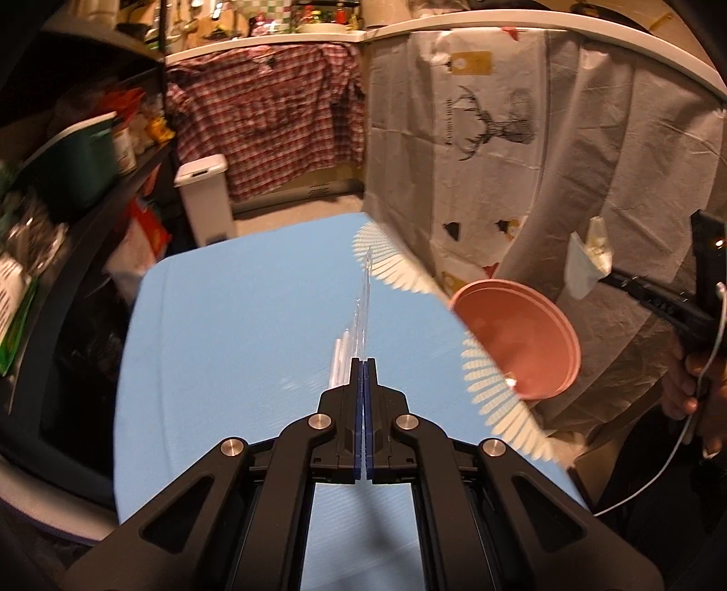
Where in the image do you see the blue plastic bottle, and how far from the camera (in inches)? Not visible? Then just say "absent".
absent
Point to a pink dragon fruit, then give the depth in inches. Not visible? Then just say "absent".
absent
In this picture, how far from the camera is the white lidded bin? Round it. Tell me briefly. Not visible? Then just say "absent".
The camera is 33 inches from the white lidded bin.
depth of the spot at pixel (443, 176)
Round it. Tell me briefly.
Around 26 inches.
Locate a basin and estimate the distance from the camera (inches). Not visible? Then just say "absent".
(523, 337), 20 inches
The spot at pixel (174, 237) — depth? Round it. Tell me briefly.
Its depth is about 35 inches.
